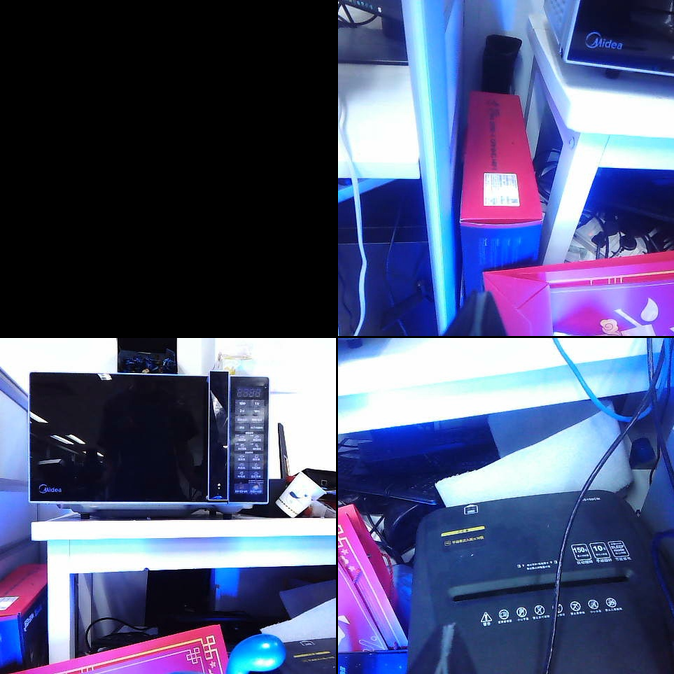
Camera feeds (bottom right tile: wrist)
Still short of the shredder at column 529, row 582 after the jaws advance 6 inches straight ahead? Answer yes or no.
yes
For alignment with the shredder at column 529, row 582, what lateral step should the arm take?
right 7.1 centimetres
